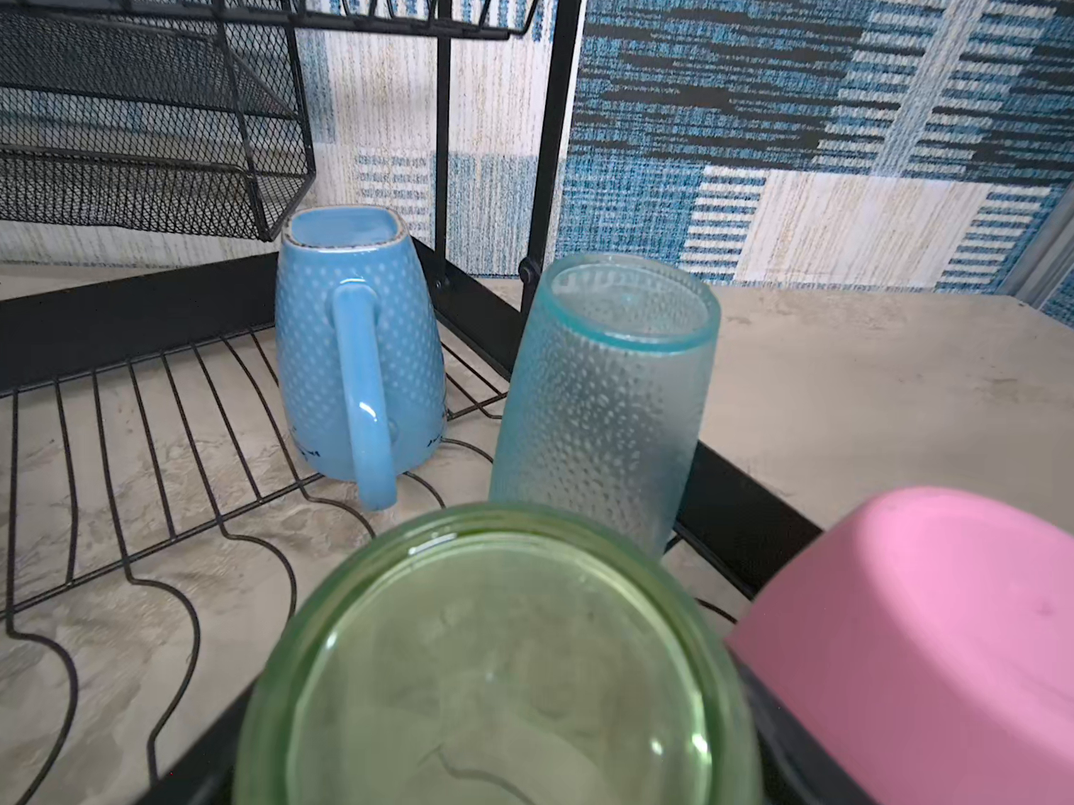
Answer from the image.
Relative to the camera, the blue mug sits at a depth of 0.182 metres.
Between the dish rack at 8,399 and the blue mug at 357,340, the distance is 0.235 metres.
Measured across, the blue mug comes to 0.071 metres.
End to end, the blue mug spans about 0.120 metres.
The camera is separated from the dish rack at 8,399 by 0.263 metres.
